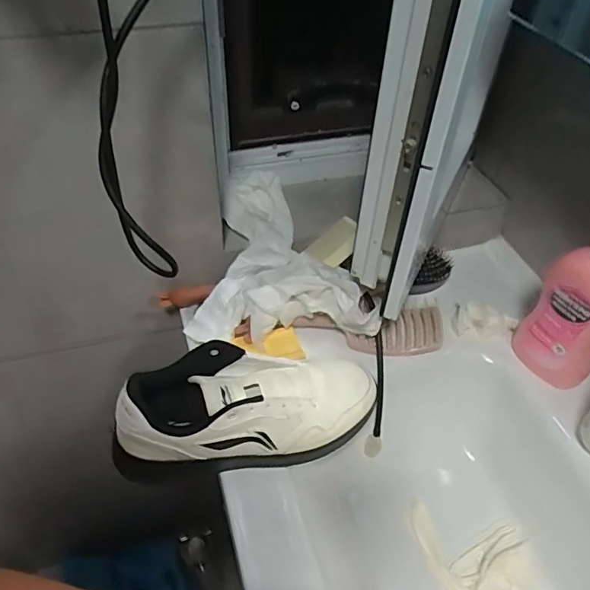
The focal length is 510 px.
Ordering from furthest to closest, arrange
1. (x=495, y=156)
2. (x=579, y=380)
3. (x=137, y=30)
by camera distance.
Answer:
(x=495, y=156) → (x=579, y=380) → (x=137, y=30)

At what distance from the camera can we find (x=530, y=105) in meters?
0.743

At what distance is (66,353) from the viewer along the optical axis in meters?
0.708

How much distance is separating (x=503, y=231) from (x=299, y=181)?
12.10 inches

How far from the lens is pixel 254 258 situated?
0.654m

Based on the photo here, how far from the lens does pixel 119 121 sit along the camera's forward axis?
0.508m

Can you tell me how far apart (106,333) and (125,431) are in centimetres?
27.4

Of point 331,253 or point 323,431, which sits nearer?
point 323,431

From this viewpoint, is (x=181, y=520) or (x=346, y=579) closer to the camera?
(x=346, y=579)

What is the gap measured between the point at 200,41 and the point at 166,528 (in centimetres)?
89.4

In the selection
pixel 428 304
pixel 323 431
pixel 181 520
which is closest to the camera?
pixel 323 431

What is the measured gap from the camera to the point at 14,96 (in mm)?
492

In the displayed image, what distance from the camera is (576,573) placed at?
1.962ft

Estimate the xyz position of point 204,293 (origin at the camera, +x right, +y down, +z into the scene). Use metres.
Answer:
(-0.117, -0.001, 0.662)

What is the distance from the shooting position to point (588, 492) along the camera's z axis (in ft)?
1.999

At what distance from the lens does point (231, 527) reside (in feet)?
1.726

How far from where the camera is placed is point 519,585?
1.844ft

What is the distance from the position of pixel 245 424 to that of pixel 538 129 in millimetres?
573

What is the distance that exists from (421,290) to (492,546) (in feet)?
1.083

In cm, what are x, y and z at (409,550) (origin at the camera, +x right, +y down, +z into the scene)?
(13.2, 29.5, 57.4)

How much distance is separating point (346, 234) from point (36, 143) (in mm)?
370

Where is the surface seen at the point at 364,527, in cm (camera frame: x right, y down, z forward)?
(8.2, 27.8, 59.3)
